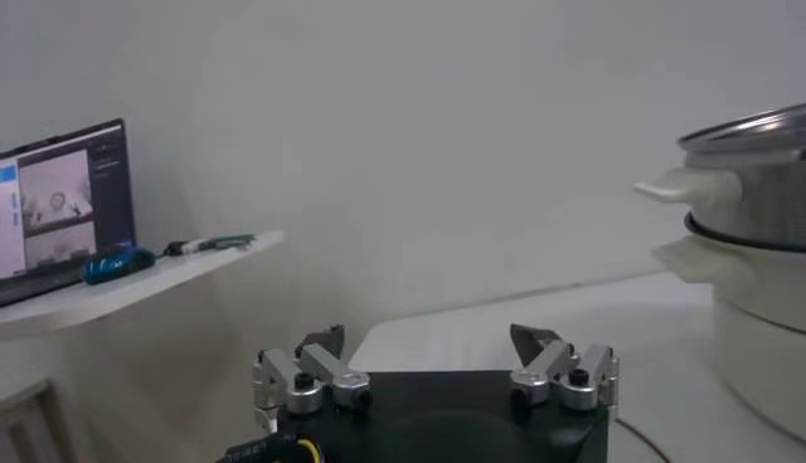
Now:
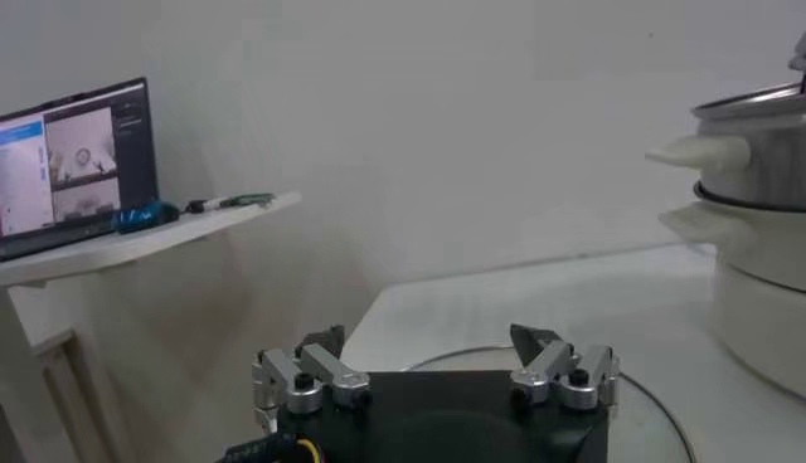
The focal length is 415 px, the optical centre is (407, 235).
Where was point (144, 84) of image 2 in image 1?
[121, 126]
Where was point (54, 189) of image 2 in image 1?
[27, 234]
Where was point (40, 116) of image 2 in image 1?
[14, 160]
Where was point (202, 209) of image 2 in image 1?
[180, 252]
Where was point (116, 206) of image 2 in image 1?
[92, 251]
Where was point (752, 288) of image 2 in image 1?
[754, 328]
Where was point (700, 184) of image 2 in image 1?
[692, 217]
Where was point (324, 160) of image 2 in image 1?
[307, 196]
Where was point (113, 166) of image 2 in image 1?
[89, 209]
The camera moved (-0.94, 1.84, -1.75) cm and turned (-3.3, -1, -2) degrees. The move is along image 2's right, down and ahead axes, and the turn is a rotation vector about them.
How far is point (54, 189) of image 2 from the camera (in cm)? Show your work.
Same point in image 1: (27, 234)
Lens distortion: small
Corrected for the turn = (27, 234) rotated by (3.3, 1, 2) degrees = (40, 197)
Parallax in x = 40 - 54 = -14 px
Pixels from centre = 40 - 407 = -367 px
Depth = (focal length * move right - pixels from centre * move ahead) / parallax = (415 * (-0.94) - (-367) * (-1.75)) / (-14) = (-390.1 - 642.25) / (-14) = -1032.35 / (-14) = 73.7 cm
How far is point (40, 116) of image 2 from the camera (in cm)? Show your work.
Same point in image 1: (14, 160)
Lens distortion: small
Corrected for the turn = (14, 160) rotated by (3.3, 1, 2) degrees = (26, 123)
Parallax in x = 26 - 40 = -14 px
Pixels from centre = 26 - 407 = -381 px
Depth = (focal length * move right - pixels from centre * move ahead) / parallax = (415 * (-0.94) - (-381) * (-1.75)) / (-14) = (-390.1 - 666.75) / (-14) = -1056.85 / (-14) = 75.5 cm
